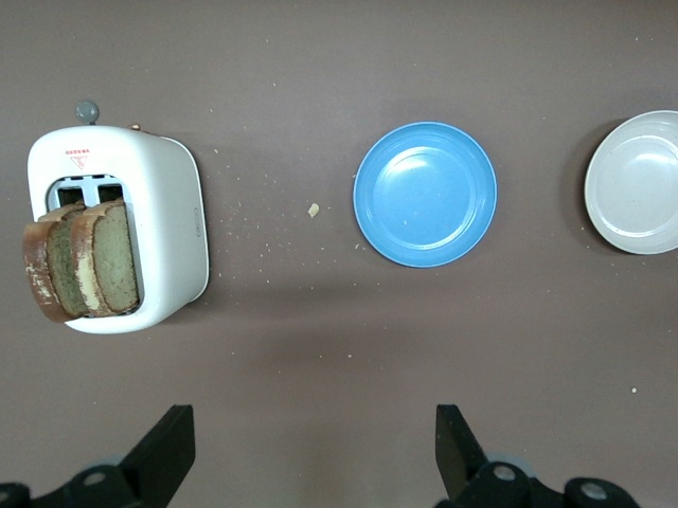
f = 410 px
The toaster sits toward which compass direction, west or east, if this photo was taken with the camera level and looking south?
east
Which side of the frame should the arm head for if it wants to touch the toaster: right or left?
left
